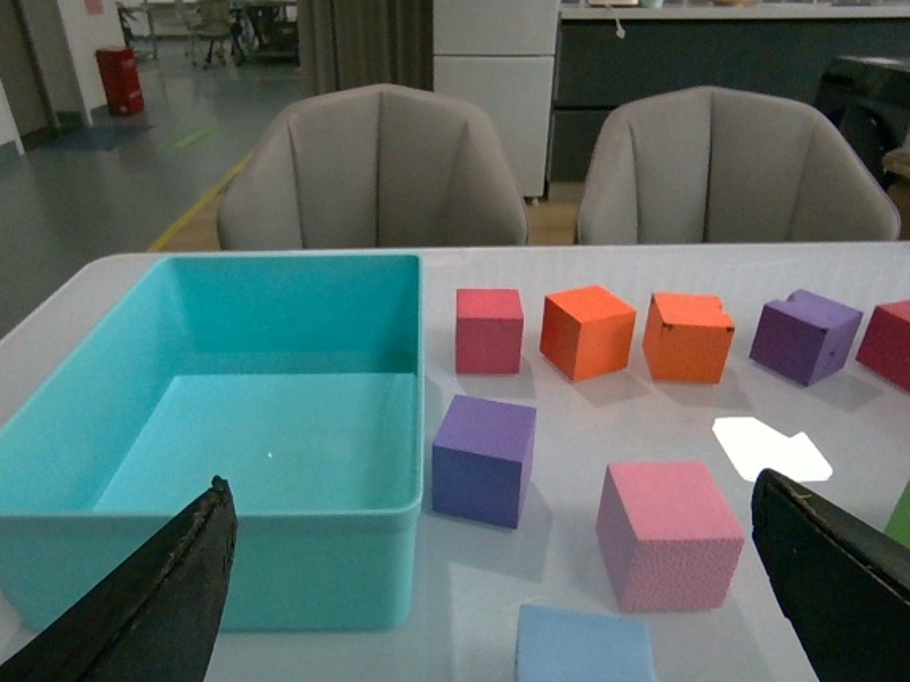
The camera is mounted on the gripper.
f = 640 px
Q: Which way and how far, on each of its three axes, should the hand travel to reach the pale blue block at [583, 662]?
A: 6.3 centimeters to the right, 18.8 centimeters down and 9.1 centimeters forward to reach the pale blue block at [583, 662].
